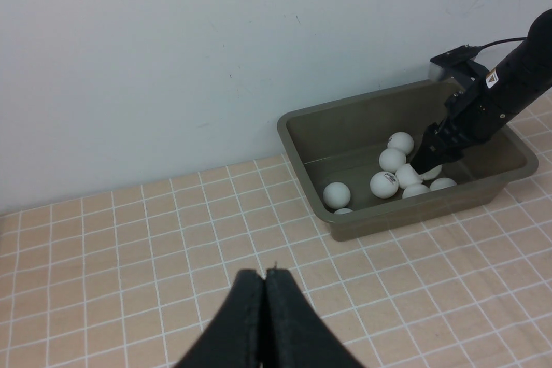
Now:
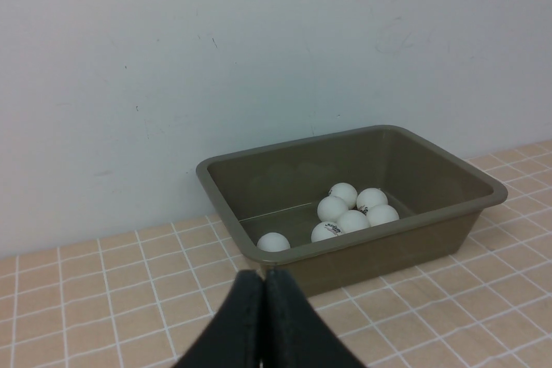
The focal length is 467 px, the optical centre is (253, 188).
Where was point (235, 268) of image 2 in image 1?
[305, 208]
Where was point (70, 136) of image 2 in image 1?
[179, 101]
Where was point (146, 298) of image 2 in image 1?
[240, 228]
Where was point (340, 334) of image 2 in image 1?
[383, 268]
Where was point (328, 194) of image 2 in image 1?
[388, 143]
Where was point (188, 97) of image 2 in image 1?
[273, 67]
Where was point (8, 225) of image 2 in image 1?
[133, 163]
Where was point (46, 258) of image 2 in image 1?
[162, 188]
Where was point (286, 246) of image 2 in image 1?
[347, 197]
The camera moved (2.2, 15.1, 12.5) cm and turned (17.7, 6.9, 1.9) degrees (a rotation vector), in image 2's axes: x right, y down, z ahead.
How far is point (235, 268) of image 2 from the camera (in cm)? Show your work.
Same point in image 1: (305, 208)
Lens distortion: small
Corrected for the turn = (305, 208) rotated by (-17.7, -6.9, -1.9) degrees = (253, 358)
Disparity in y = 358 - 268 = 90 px
Pixels from centre = 358 - 188 = 170 px
Depth = (focal length × move down - pixels from centre × move ahead) / disparity = (467 × 15.1 - 170 × 12.5) / 90 = (7051.7 - 2125) / 90 = 4926.7 / 90 = 54.7 cm
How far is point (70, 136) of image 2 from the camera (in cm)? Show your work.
Same point in image 1: (179, 101)
Lens distortion: small
Corrected for the turn = (179, 101) rotated by (-17.7, -6.9, -1.9) degrees = (120, 250)
Disparity in y = 250 - 136 = 114 px
Pixels from centre = 250 - 188 = 62 px
Depth = (focal length × move down - pixels from centre × move ahead) / disparity = (467 × 15.1 - 62 × 12.5) / 114 = (7051.7 - 775) / 114 = 6276.7 / 114 = 55.1 cm
